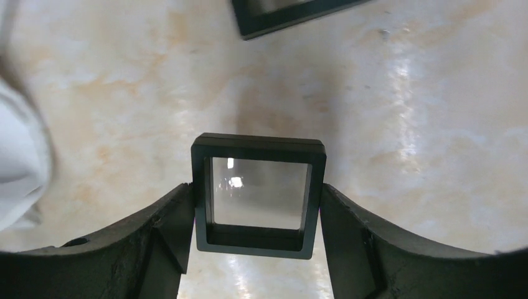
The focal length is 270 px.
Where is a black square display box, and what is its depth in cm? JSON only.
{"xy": [220, 238], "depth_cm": 16.0}
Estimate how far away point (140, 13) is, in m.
0.16
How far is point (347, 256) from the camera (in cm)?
9.6
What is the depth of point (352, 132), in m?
0.16
